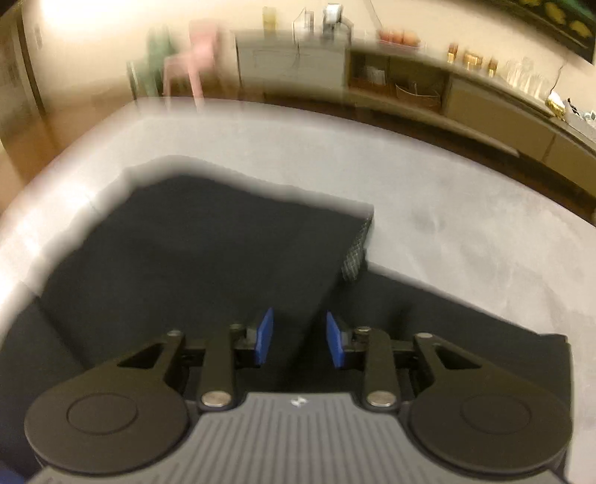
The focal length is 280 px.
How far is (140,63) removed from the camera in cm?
174.6

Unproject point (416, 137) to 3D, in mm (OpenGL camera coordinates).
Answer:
(585, 603, -1214)

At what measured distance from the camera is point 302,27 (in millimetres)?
1283

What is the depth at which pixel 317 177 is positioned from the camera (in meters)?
0.360

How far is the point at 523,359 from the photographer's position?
187 mm

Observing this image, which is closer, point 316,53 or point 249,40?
point 316,53

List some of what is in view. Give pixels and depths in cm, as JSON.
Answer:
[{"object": "grey table", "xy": [466, 209], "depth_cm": 33.4}]

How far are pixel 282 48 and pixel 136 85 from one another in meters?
1.310

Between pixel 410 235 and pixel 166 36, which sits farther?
pixel 166 36

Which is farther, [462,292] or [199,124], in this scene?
[199,124]

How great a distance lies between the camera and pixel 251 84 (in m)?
1.346

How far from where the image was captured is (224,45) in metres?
1.512

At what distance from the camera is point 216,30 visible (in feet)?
4.677

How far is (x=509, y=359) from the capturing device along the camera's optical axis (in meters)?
0.189

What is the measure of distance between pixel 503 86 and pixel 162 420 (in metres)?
1.710

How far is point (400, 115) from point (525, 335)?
1361 mm

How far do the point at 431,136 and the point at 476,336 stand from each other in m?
1.306

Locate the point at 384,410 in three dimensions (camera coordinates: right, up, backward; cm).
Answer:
(1.9, -3.5, -5.5)
